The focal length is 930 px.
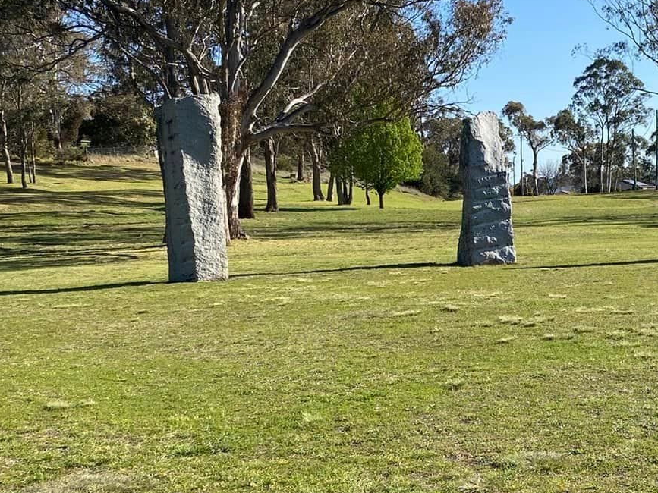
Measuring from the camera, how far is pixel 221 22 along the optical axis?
23.6 meters

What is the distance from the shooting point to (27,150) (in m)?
52.4

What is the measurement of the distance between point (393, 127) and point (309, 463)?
123 ft

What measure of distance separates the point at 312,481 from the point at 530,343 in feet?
11.2

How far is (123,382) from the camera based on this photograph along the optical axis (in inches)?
254

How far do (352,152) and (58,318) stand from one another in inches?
1314

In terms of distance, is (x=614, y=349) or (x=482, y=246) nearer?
(x=614, y=349)

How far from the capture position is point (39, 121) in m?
52.3

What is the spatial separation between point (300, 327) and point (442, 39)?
1956 cm

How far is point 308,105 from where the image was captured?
26957mm

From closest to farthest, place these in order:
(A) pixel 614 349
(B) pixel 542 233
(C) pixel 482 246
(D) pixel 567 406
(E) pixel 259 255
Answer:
1. (D) pixel 567 406
2. (A) pixel 614 349
3. (C) pixel 482 246
4. (E) pixel 259 255
5. (B) pixel 542 233

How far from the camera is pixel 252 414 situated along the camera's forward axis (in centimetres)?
530

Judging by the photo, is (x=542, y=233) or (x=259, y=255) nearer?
(x=259, y=255)

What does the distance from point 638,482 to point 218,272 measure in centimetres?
1007

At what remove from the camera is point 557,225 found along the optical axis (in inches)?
1095

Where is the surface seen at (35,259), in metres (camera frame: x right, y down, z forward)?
(-5.71, 0.28, 20.02)

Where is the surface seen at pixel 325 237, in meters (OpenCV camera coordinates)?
(-0.02, -0.21, 24.32)

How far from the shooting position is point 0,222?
101 ft

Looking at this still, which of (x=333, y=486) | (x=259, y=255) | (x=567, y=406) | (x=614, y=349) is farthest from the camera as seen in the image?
(x=259, y=255)

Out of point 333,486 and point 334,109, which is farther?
point 334,109

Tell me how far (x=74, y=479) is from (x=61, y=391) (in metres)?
1.99

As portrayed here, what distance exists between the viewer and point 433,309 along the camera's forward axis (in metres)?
9.38

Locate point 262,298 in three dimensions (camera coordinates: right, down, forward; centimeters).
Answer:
(-71, 60, 1094)
